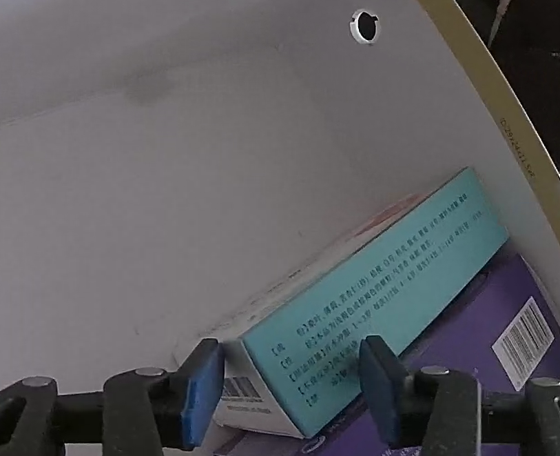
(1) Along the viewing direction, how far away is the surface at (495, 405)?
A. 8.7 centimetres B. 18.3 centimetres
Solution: A. 8.7 centimetres
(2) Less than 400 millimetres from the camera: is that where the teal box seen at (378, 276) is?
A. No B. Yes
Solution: B. Yes
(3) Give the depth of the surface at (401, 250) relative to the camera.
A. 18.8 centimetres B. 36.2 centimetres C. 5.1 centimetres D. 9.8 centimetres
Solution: A. 18.8 centimetres
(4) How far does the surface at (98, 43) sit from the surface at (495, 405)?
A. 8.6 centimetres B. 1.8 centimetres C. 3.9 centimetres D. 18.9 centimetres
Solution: D. 18.9 centimetres
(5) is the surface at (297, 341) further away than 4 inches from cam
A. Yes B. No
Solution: A. Yes
